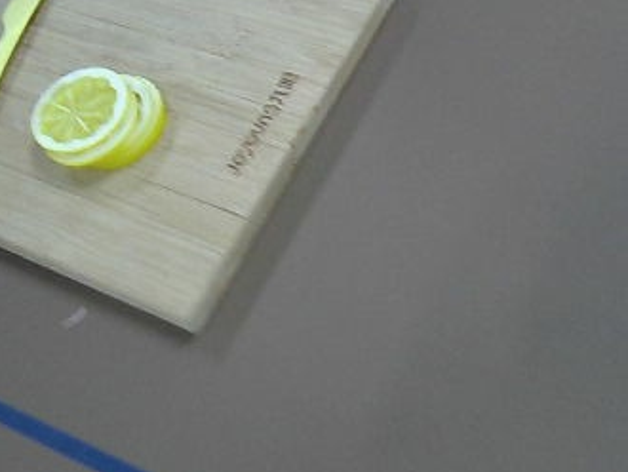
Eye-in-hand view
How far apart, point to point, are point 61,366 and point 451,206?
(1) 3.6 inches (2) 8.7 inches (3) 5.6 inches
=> 2
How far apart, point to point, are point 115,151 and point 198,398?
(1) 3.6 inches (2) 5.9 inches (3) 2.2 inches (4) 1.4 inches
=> 2
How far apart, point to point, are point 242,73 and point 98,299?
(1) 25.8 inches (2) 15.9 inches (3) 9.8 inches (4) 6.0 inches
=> 4
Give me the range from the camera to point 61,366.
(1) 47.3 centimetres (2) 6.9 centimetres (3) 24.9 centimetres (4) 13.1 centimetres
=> 1
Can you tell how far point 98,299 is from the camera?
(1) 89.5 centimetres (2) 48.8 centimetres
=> 2
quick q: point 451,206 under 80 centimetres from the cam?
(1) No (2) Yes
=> 2
